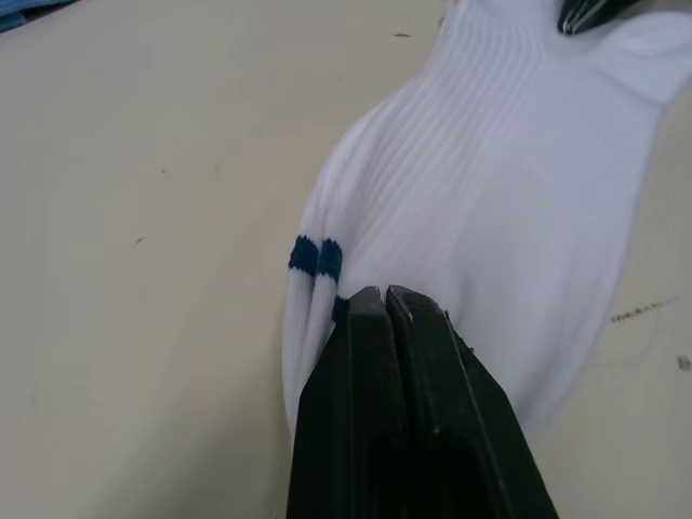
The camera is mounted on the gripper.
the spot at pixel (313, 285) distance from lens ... 10.1 cm
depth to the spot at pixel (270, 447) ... 9.6 cm
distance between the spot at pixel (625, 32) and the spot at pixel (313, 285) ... 15.5 cm
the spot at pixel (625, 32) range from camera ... 15.9 cm
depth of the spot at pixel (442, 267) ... 10.6 cm
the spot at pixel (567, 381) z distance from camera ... 9.3 cm
